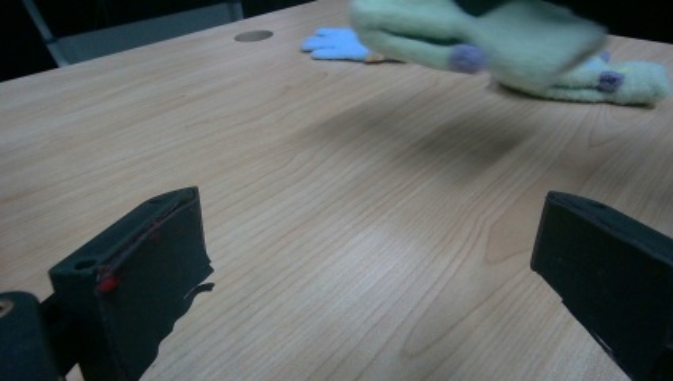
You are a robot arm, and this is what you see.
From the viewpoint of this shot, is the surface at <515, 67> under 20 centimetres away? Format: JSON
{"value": true}
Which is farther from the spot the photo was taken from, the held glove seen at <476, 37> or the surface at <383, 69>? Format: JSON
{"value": "surface at <383, 69>"}
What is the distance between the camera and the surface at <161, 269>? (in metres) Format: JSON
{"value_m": 0.072}
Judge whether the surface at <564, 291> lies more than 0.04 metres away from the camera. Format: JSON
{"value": true}
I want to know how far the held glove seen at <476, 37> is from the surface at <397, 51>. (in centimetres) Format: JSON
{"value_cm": 3.8}
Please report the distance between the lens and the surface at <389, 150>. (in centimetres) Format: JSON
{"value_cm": 22.5}
